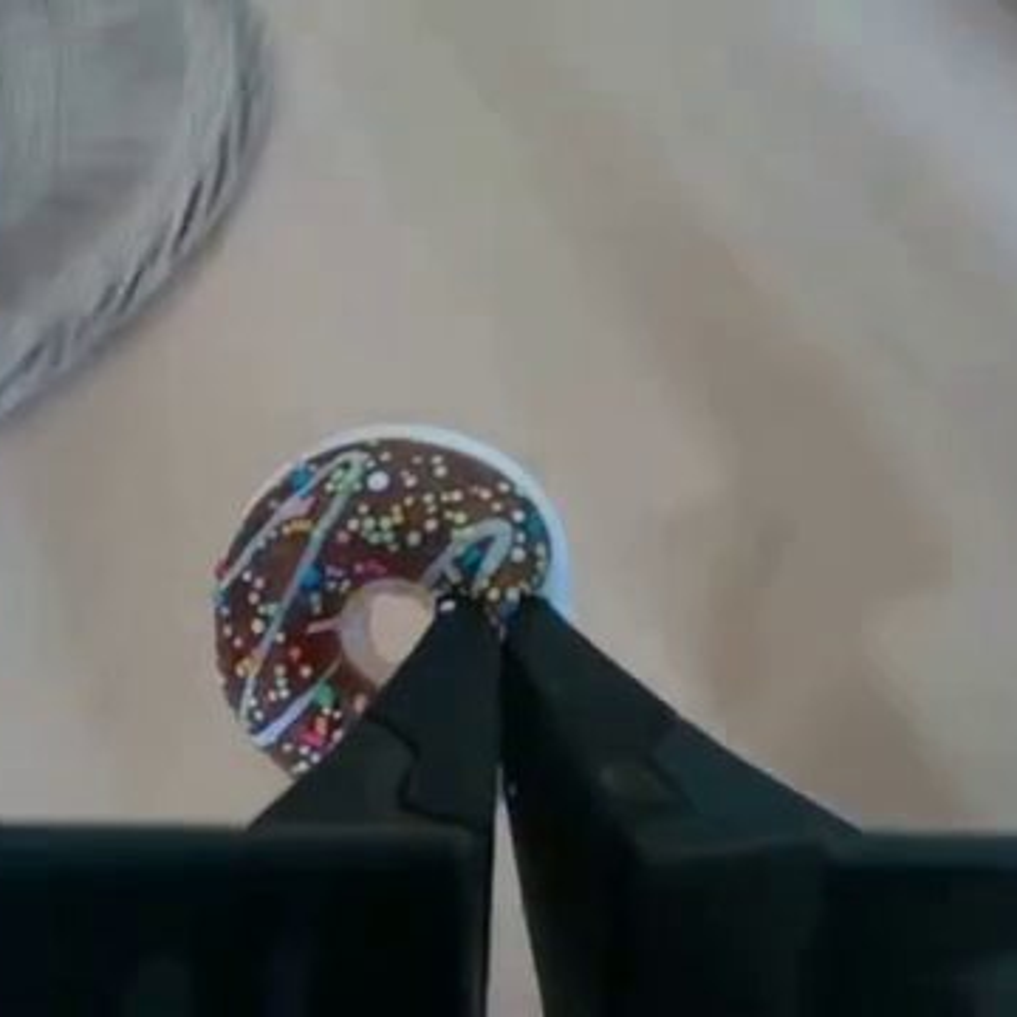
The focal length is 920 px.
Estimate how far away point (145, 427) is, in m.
0.272
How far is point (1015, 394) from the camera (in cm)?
27.6
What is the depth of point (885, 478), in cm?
26.2
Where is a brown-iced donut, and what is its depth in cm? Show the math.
Position in the image: (394, 509)
Opposite edges: (222, 672), (512, 466)
Size in pixels = sqrt((512 - 222)^2 + (672 - 466)^2) = 356 px
Real size: about 4.6 cm
Distance = focal length * real size / size in pixels = 920 * 4.6 / 356 = 11.9 cm
